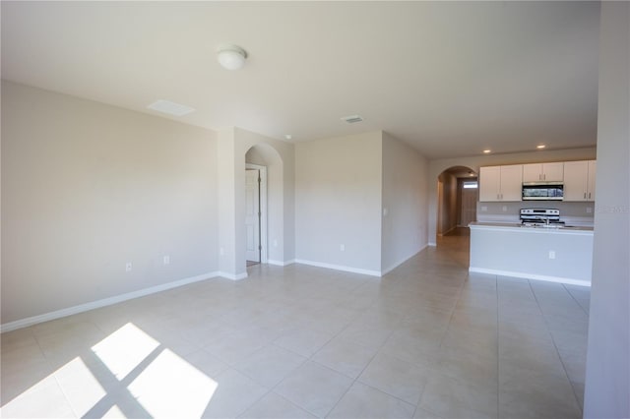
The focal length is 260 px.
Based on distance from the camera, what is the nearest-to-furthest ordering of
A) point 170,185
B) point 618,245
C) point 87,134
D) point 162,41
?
1. point 618,245
2. point 162,41
3. point 87,134
4. point 170,185

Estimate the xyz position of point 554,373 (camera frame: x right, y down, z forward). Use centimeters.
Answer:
(188, 129, 204)

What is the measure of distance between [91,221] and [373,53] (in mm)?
3802

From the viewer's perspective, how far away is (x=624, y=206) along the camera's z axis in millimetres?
1043

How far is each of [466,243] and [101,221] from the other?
30.0ft

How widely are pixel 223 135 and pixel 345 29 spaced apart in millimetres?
3247

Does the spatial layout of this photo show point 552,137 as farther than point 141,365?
Yes

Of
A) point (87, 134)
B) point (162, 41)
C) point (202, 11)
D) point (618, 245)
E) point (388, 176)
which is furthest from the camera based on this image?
point (388, 176)

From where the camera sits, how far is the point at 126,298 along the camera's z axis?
11.8 feet

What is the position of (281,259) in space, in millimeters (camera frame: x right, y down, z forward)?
(-738, 1080, 5656)

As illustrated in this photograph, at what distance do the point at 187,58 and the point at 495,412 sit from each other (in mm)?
3538

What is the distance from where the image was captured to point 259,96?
3.13 m

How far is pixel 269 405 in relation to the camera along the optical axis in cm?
174

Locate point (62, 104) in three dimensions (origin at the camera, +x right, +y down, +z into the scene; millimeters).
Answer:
(-2947, -1223, 3037)

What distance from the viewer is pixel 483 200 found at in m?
6.59

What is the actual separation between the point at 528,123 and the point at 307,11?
4282 mm

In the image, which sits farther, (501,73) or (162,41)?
(501,73)

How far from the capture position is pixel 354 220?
5035mm

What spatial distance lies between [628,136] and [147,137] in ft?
15.3

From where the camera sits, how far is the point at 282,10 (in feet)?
5.63

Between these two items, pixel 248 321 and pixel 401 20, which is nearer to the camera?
pixel 401 20

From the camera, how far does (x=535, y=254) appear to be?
4.55m

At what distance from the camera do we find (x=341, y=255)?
206 inches
